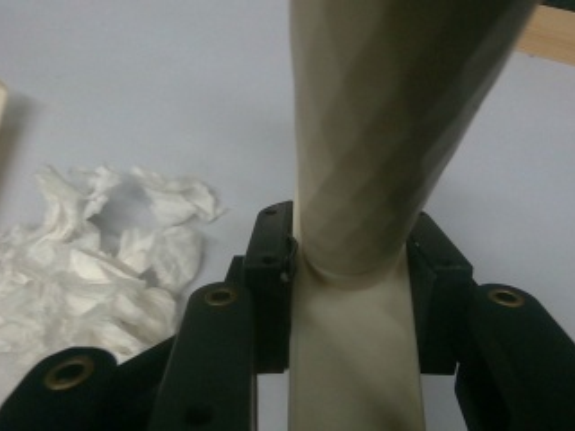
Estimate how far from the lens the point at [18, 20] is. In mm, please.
322
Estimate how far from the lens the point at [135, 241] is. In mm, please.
192
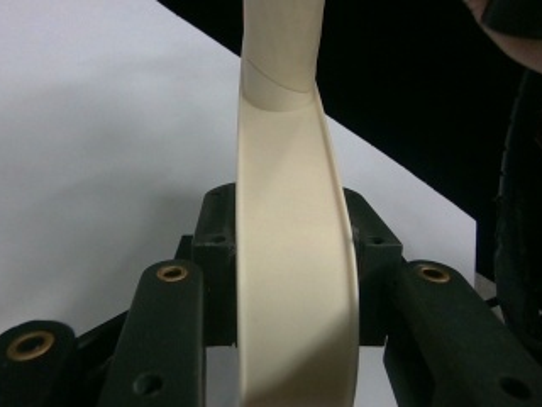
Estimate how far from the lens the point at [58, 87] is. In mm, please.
238
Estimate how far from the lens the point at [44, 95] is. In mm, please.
227
